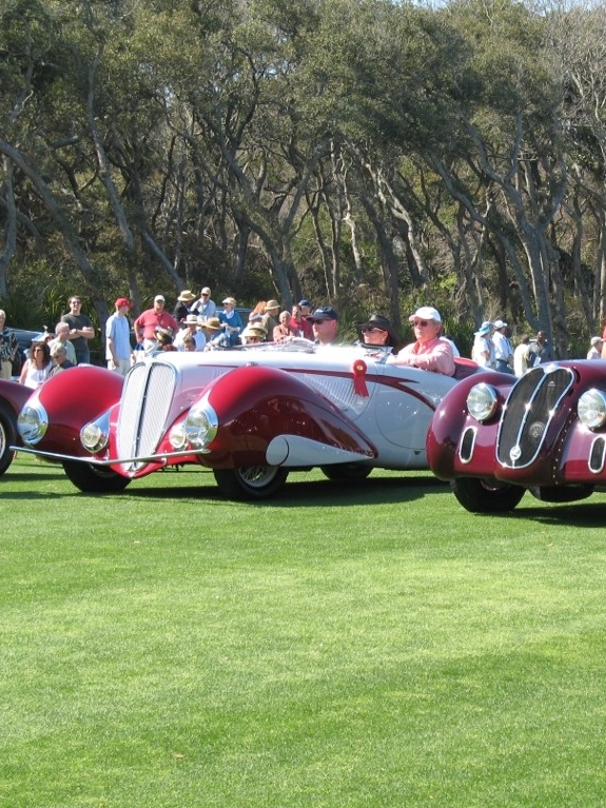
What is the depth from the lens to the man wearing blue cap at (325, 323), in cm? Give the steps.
Edge pixels: (324, 306), (324, 344)
Real span across the view ≈ 35.5 cm
Span in pixels = 344 - 306 = 38 px
Focal length ≈ 1490 px
Distance = focal length · real span / span in pixels = 1490 · 35.5 / 38 = 1392.0 cm
